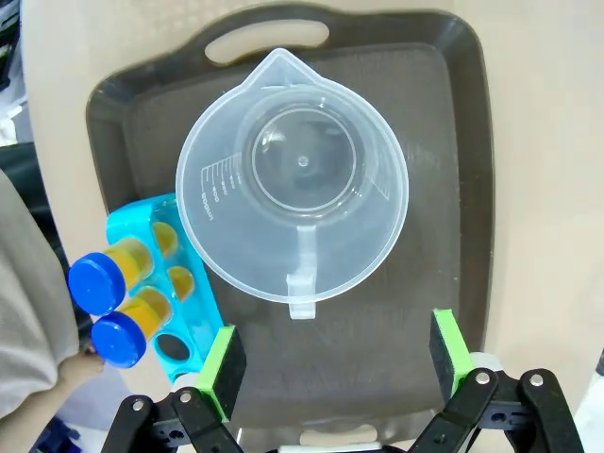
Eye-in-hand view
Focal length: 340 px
the point at (532, 244) or the point at (144, 318) farther away ... the point at (532, 244)
the point at (152, 261) depth from viewpoint ... 21 cm
the point at (153, 22) to the point at (152, 261) straight line ... 18 cm
camera-to-point at (339, 198) distance ... 25 cm
straight-line distance the point at (142, 188) to the point at (74, 430) ... 283 cm
the point at (142, 188) range from camera ... 25 cm
